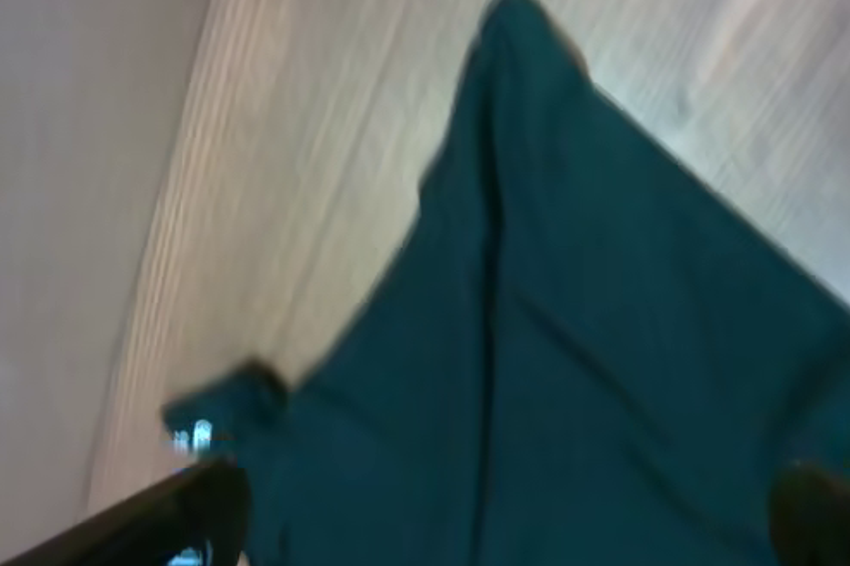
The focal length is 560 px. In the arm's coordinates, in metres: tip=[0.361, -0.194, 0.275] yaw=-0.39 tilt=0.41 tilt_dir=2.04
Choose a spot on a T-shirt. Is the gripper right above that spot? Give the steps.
T-shirt: at (599, 351)
Where the gripper would land: (648, 266)
Error right in the picture ≈ -0.029 m
Error up in the picture ≈ -0.061 m
Picture right, in the arm's axes = (cos(yaw), sin(yaw)) = (cos(-0.39), sin(-0.39)) = (0.925, -0.380)
Picture up, in the arm's axes = (-sin(yaw), cos(yaw)) = (0.380, 0.925)
Move = error right · picture right + error up · picture up = -0.029 · (0.925, -0.380) + (-0.061) · (0.380, 0.925) = (-0.050, -0.045) m
Target = tip + move = (0.361, -0.194) + (-0.050, -0.045) = (0.311, -0.239) m
Distance to move = √((-0.050)² + (-0.045)²) = 0.067 m
Lined up (within 0.02 m)? 0.067 ≥ 0.02, so no
